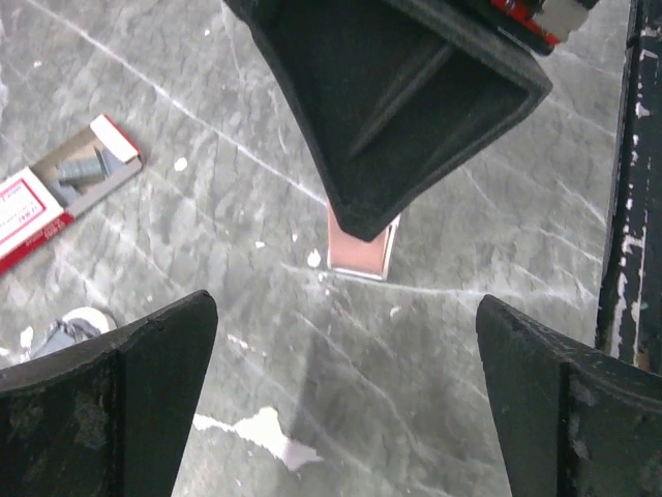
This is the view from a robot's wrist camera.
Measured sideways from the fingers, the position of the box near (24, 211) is 166mm to the left.
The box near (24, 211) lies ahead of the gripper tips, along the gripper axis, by 74mm.
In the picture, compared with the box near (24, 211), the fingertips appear lower.
